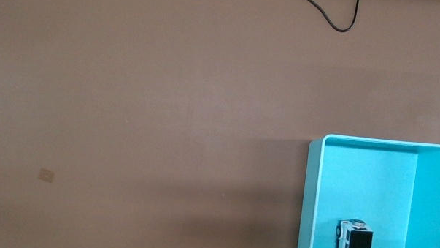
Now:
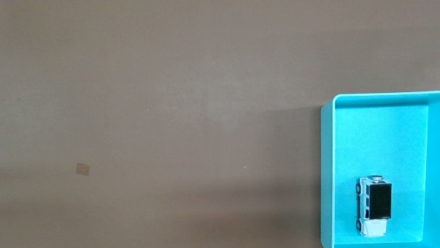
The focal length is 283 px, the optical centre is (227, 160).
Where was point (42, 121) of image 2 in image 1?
[8, 118]
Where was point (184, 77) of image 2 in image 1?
[170, 91]
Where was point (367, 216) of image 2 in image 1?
out of view
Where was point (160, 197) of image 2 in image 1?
[128, 215]
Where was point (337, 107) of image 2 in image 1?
[327, 144]
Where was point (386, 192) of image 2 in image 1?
[366, 239]
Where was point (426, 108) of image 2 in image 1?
[415, 157]
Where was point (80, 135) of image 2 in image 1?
[49, 138]
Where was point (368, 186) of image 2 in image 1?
[349, 231]
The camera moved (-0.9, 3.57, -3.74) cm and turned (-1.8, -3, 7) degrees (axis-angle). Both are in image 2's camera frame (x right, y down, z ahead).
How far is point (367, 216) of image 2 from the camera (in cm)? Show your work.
Same point in image 1: out of view, so can't triangulate
Depth by eye ≈ 56.3 cm
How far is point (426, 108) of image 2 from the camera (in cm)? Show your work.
Same point in image 1: (415, 157)
Lens distortion: small
With the camera's turn undone = (415, 157) rotated by (1.8, 3, -7) degrees = (435, 123)
Shift in y = 123 - 108 = 15 px
Pixels from centre = 123 - 160 = -37 px
Depth = (focal length × move down - pixels from centre × move ahead) / shift = (283 × 3.57 - (-37) × (-3.74)) / 15 = (1010.31 - 138.38) / 15 = 871.93 / 15 = 58.1 cm
